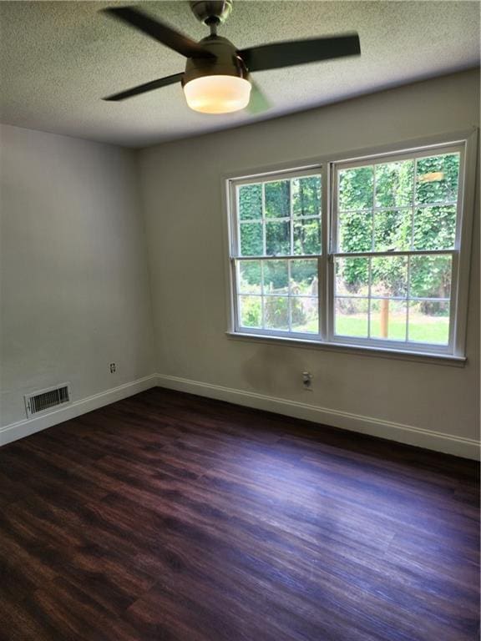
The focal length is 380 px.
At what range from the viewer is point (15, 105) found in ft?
8.70

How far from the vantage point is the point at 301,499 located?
7.77 feet

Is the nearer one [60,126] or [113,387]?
[60,126]

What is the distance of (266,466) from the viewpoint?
9.00ft

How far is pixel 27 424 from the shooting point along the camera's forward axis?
10.9 ft

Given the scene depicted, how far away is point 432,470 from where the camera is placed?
260cm

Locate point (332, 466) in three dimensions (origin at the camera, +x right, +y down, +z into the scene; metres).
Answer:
(0.65, 1.03, 2.70)

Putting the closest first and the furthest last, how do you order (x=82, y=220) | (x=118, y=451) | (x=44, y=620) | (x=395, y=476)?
(x=44, y=620) → (x=395, y=476) → (x=118, y=451) → (x=82, y=220)

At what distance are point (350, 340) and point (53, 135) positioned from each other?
3.10m

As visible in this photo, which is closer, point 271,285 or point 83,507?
point 83,507

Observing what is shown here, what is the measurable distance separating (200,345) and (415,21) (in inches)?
120

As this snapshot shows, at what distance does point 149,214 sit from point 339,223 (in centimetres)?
212

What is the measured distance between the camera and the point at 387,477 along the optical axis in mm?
2547

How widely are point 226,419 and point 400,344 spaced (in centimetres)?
164

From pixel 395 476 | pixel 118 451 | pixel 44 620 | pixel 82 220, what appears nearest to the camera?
pixel 44 620

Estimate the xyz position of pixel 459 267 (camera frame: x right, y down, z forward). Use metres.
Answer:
(1.47, -0.36, 2.57)

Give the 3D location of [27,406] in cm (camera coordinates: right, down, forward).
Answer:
(-185, 75, 332)

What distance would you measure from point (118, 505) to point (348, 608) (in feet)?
4.68

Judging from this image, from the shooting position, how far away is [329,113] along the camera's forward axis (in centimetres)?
291

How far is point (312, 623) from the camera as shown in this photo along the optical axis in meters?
1.59

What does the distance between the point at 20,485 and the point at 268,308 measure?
2354 millimetres

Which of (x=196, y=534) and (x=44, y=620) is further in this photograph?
(x=196, y=534)

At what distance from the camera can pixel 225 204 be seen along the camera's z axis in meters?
3.57
